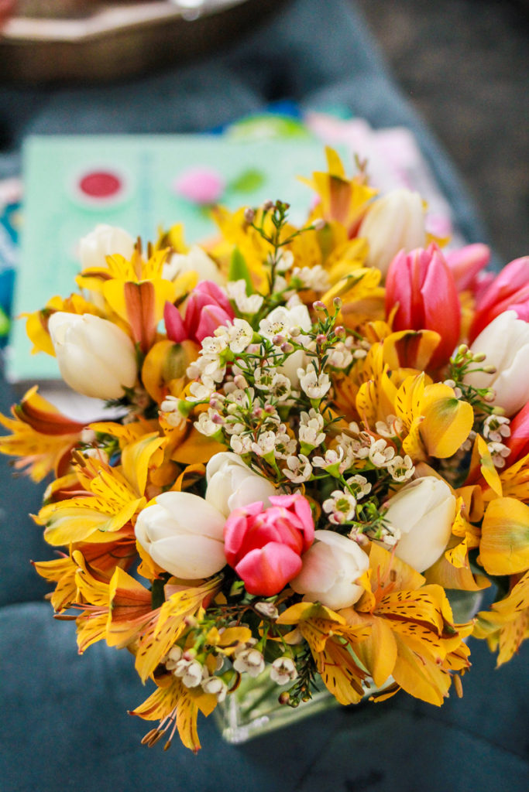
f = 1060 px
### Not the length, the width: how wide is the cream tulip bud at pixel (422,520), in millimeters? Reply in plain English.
Measured across, the cream tulip bud at pixel (422,520) comes to 26 millimeters.

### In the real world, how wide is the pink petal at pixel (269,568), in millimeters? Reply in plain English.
Measured across, the pink petal at pixel (269,568) comes to 22 millimeters.

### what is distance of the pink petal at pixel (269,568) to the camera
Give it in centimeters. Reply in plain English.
Measured from the camera, the pink petal at pixel (269,568) is 39.2 centimeters away.

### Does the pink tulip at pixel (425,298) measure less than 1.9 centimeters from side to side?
no

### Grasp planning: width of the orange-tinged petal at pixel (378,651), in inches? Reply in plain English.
The width of the orange-tinged petal at pixel (378,651) is 0.6 inches.

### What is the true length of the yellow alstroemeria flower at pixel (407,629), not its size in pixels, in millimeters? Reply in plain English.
Lengthwise, the yellow alstroemeria flower at pixel (407,629) comes in at around 66 millimeters.

